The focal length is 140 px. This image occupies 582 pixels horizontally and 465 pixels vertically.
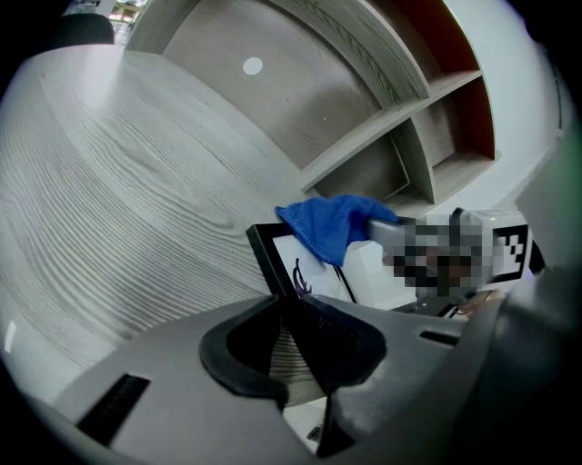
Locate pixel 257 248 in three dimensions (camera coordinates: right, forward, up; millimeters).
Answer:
(-30, 119, -15)

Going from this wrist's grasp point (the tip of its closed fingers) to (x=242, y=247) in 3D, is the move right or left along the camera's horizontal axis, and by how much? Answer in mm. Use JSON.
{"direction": "left", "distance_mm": 49}

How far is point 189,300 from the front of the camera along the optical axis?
6.3 centimetres

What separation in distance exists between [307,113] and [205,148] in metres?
0.29

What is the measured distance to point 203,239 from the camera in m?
0.09

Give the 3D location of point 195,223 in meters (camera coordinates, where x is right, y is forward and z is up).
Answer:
(-0.069, 0.088, 0.005)

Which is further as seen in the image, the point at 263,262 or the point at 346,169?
the point at 346,169

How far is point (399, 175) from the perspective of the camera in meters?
0.36

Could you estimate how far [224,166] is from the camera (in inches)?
5.49

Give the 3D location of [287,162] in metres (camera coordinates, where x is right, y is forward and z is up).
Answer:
(-0.009, 0.330, 0.177)

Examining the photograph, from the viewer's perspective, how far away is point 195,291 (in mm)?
68

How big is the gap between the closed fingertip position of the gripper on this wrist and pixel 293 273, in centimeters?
2.5

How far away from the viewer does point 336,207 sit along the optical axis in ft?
0.55

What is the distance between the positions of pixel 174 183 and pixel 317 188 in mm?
387

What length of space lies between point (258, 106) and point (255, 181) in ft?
0.91

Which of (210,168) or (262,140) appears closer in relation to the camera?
(210,168)

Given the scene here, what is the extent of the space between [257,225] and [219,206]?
39 millimetres

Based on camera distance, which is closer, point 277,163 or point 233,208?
point 233,208

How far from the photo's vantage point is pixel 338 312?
6.8 cm

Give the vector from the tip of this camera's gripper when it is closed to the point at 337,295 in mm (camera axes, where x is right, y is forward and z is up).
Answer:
(50, 47, -27)

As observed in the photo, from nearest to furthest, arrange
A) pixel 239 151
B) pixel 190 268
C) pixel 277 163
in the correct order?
pixel 190 268, pixel 239 151, pixel 277 163

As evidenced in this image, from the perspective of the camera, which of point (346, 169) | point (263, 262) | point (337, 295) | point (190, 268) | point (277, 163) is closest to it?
point (190, 268)

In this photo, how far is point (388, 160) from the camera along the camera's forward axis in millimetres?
333

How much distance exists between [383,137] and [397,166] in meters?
0.11

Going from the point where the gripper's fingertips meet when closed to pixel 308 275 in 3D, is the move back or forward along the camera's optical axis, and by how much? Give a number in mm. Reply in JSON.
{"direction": "forward", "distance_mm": 28}

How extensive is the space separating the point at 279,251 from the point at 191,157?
0.13 meters

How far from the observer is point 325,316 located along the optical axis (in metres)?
0.07
